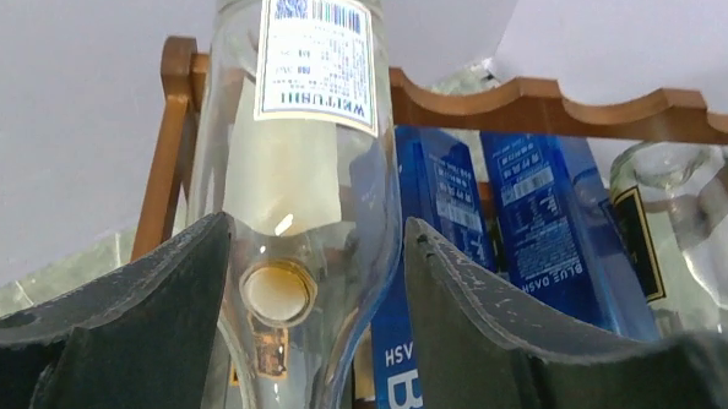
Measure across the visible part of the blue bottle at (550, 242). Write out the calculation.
Real span ≈ 7.5 cm
Edges: (506, 259), (611, 220)
Span in the image = √((611 − 506)² + (259 − 220)²) = 112 px
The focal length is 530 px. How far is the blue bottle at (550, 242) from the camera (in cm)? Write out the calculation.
Depth = focal length × real span / span in the image = 530 × 7.5 / 112 = 35.5 cm
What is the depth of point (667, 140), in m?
0.343
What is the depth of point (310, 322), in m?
0.179
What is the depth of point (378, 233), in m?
0.196
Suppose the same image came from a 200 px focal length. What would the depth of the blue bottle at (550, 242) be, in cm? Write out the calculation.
Depth = focal length × real span / span in the image = 200 × 7.5 / 112 = 13.4 cm
